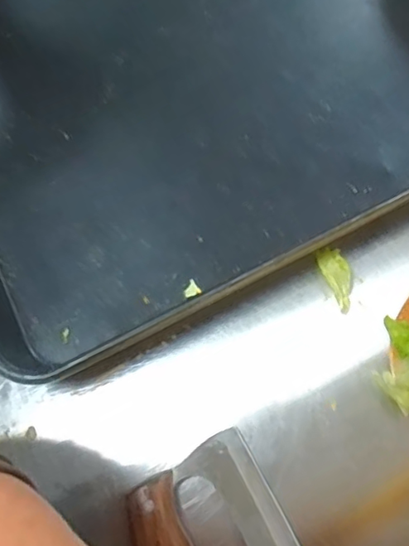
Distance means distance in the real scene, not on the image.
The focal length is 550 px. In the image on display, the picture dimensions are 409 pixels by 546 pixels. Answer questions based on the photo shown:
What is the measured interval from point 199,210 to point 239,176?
4.3 cm

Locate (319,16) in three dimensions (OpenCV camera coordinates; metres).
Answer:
(0.106, -0.234, 0.480)

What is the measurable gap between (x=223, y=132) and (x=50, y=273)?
0.565 feet

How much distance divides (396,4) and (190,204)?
279mm

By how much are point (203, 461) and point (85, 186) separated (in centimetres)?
22.5

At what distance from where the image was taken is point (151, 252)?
0.421m

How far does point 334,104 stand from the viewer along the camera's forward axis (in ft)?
1.465

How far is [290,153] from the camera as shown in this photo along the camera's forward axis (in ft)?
1.429

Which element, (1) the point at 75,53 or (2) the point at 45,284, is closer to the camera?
(2) the point at 45,284

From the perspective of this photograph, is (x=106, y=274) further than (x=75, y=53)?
No

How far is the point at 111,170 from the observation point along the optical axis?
450 millimetres

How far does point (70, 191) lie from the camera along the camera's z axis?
447 millimetres

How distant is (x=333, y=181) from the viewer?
0.427 meters

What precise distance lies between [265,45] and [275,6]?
0.049 m

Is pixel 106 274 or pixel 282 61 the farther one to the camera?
pixel 282 61

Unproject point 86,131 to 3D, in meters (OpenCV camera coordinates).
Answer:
(-0.094, -0.118, 0.464)

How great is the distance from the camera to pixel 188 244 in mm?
420

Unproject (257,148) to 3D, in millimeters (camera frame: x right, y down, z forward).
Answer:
(45, -101, 438)

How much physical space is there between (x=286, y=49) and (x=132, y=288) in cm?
24.8

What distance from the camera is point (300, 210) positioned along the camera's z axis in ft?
1.388

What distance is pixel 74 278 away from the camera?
422 millimetres
